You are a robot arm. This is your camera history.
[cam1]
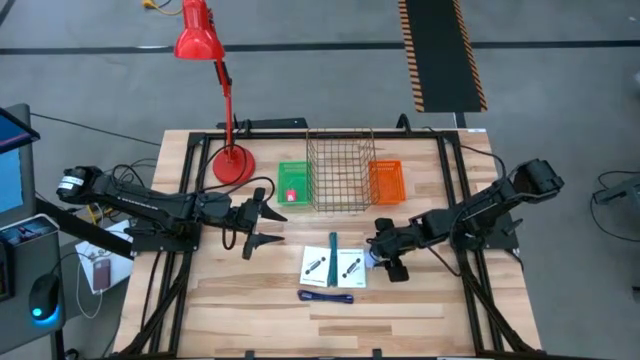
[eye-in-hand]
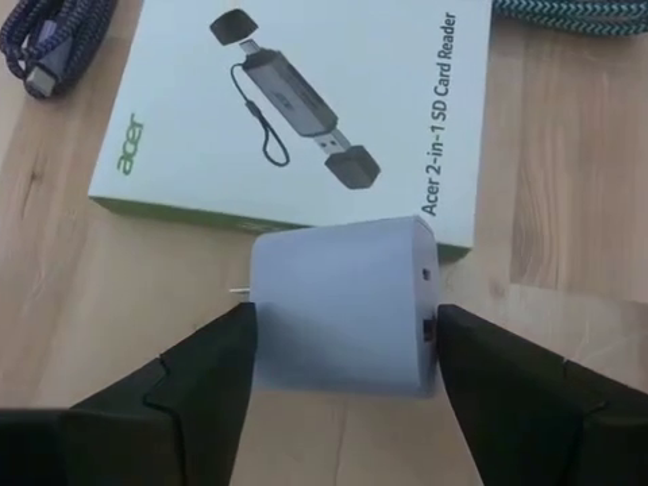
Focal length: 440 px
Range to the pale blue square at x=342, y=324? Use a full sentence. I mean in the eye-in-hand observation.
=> Looking through the camera, the pale blue square at x=342, y=324 is about 9.9 cm away.
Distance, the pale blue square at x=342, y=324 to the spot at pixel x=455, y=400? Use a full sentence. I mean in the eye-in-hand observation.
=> From the pale blue square at x=342, y=324 to the spot at pixel x=455, y=400 it is 2.9 cm.
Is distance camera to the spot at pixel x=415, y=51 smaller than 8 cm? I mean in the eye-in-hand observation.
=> no
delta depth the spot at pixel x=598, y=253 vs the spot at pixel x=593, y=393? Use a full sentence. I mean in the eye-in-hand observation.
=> Relative to the camera, the spot at pixel x=598, y=253 is deeper than the spot at pixel x=593, y=393 by 7.0 cm.
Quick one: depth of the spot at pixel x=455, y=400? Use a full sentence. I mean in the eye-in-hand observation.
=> Judging by eye, the spot at pixel x=455, y=400 is 9.5 cm from the camera.
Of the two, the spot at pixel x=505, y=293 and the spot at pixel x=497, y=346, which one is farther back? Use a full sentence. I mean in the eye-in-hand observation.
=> As for the spot at pixel x=505, y=293 and the spot at pixel x=497, y=346, the farther away is the spot at pixel x=505, y=293.
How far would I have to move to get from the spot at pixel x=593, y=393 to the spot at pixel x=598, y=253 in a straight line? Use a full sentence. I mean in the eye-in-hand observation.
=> Between the spot at pixel x=593, y=393 and the spot at pixel x=598, y=253, the distance is 8.5 cm.
